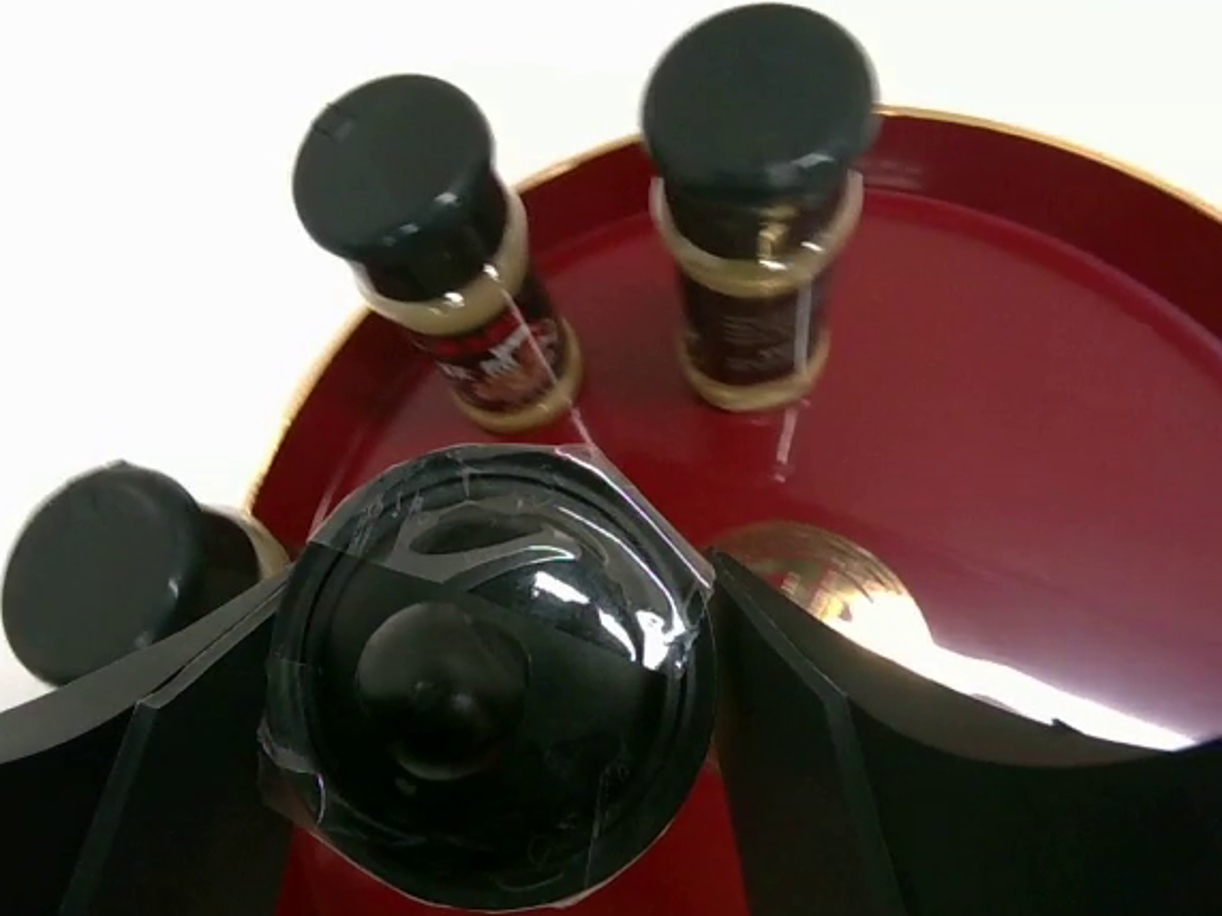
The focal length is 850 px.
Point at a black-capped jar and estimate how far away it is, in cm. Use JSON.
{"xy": [758, 108], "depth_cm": 14.4}
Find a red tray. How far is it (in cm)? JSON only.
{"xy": [1004, 433], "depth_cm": 22.2}
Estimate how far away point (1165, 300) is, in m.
0.22
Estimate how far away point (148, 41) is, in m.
0.34
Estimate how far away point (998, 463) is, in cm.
22.0
